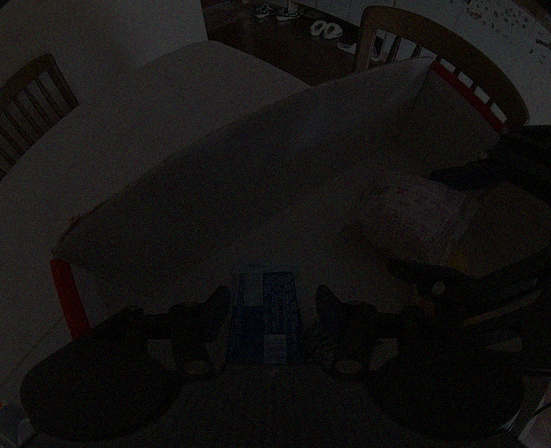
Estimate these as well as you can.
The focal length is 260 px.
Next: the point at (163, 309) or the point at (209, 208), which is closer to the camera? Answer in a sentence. Depth-wise, of the point at (163, 309) and the point at (209, 208), the nearer is the point at (209, 208).
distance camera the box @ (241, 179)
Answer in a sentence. From where the picture was taken, the box @ (241, 179) is about 137 mm away.
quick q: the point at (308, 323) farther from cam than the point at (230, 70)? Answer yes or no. No
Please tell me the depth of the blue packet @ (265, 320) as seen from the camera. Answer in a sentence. From the lens, the blue packet @ (265, 320) is about 137 mm away.
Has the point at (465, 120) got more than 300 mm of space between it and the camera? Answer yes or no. No
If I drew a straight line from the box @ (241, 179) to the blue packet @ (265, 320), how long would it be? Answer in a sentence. As the crow flies, the box @ (241, 179) to the blue packet @ (265, 320) is 79 mm.
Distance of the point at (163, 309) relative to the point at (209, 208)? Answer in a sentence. distance from the point at (209, 208) to the point at (163, 309) is roughly 92 mm
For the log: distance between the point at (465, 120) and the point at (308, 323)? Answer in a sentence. The Euclidean distance from the point at (465, 120) to the point at (308, 323) measures 188 mm.
